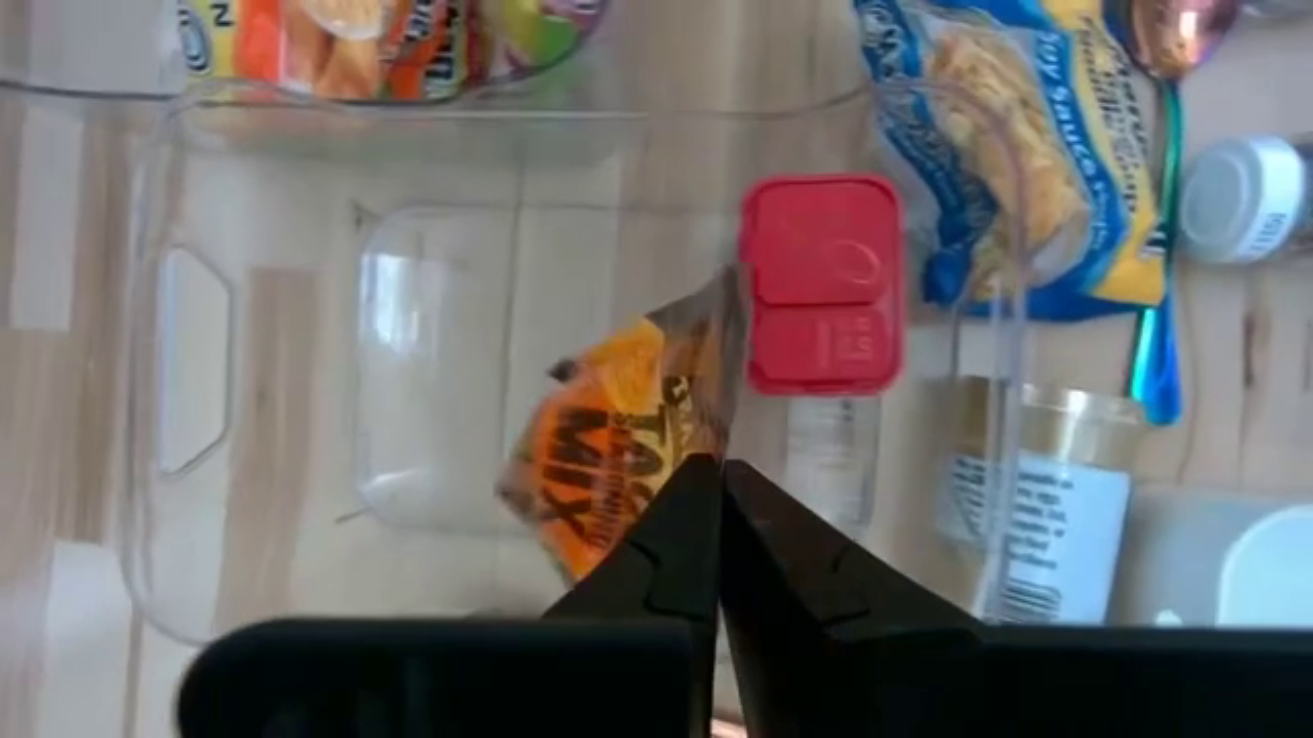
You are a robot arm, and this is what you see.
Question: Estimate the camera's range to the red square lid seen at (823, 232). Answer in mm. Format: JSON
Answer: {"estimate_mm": 197}

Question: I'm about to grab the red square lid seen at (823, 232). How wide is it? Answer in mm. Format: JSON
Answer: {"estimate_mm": 43}

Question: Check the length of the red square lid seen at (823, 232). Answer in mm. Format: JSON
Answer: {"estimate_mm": 64}

